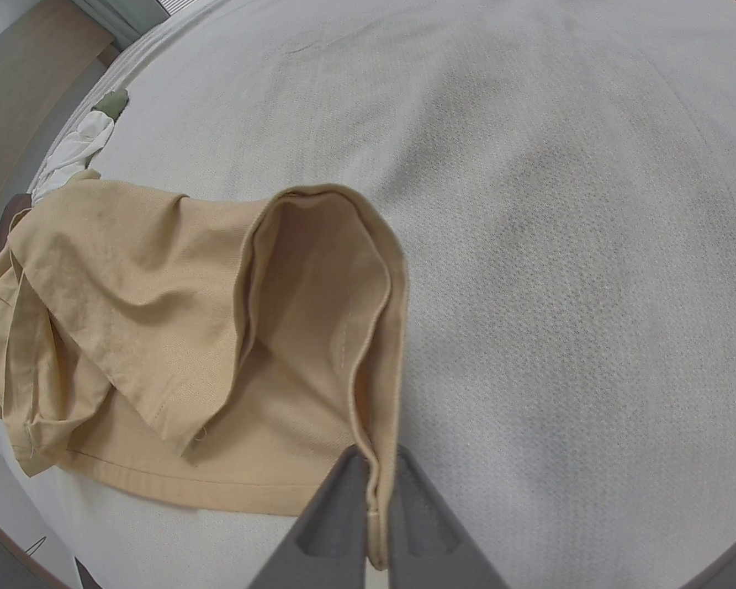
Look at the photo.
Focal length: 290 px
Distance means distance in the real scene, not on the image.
Euclidean distance the spot at (392, 51) to the spot at (488, 204)	15cm.
depth at the spot at (392, 51)	16cm.
camera depth of the spot at (509, 259)	10cm.
nearest pick (the spot at (446, 58), the spot at (158, 481))	The spot at (158, 481).
the spot at (419, 86) depth from viewpoint	14cm.
Distance (the spot at (509, 259), the spot at (158, 481))	20cm.
the spot at (379, 494) depth estimate	6cm.
